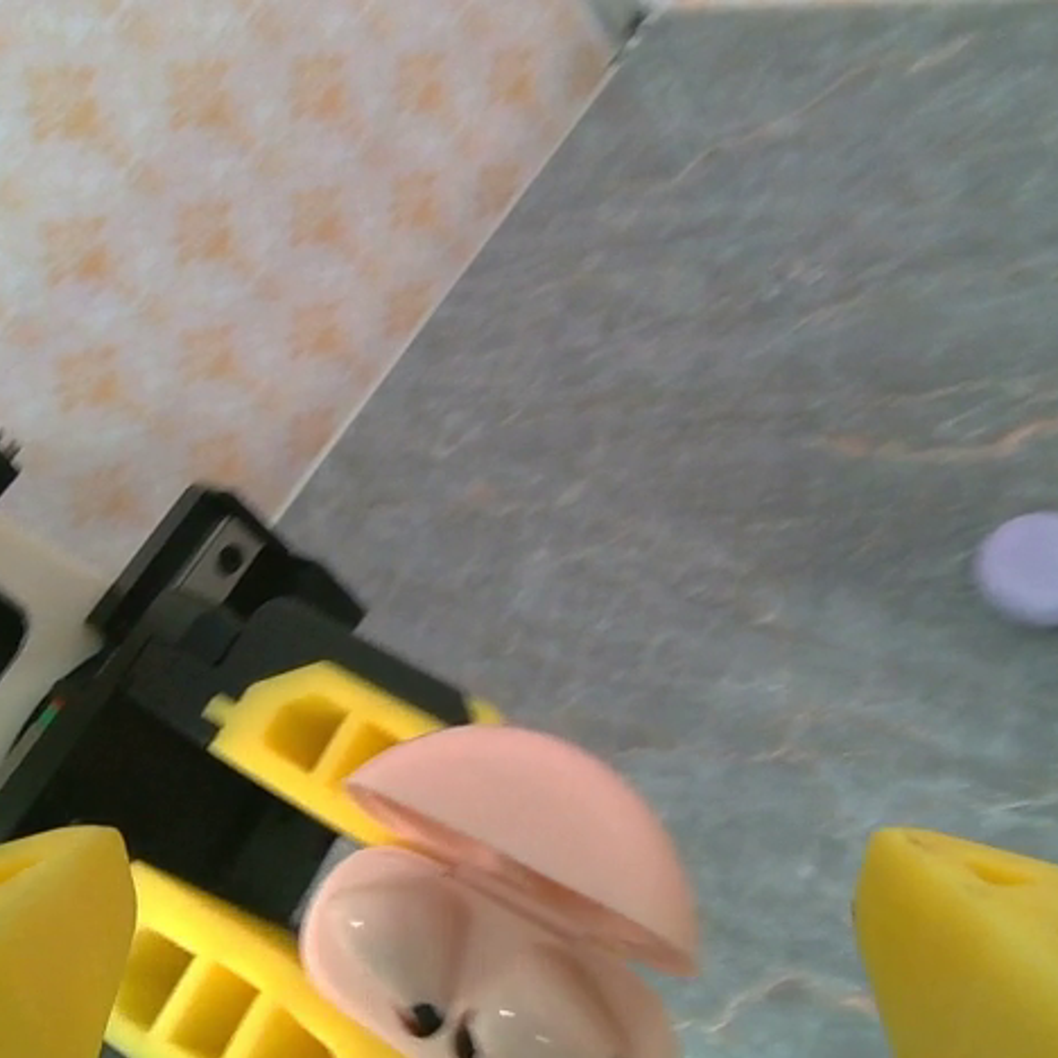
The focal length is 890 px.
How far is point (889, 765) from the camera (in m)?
0.38
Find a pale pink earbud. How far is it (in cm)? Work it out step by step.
Position in the image: (403, 928)
Endpoints: (369, 884), (454, 990)
Apparent span = sqrt((454 - 369)**2 + (990 - 884)**2) = 136 px
Physical span ~ 1.6 cm
Distance = focal length * physical span / apparent span = 890 * 1.6 / 136 = 10.5 cm
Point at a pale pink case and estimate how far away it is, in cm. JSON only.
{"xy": [554, 871], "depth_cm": 9.8}
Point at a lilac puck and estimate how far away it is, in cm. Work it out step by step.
Position in the image: (1047, 566)
Endpoints: (1047, 512), (1047, 627)
Apparent span = 627 - 512 = 115 px
Physical span ~ 4.9 cm
Distance = focal length * physical span / apparent span = 890 * 4.9 / 115 = 37.9 cm
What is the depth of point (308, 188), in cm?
71.5
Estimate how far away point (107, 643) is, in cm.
15.8
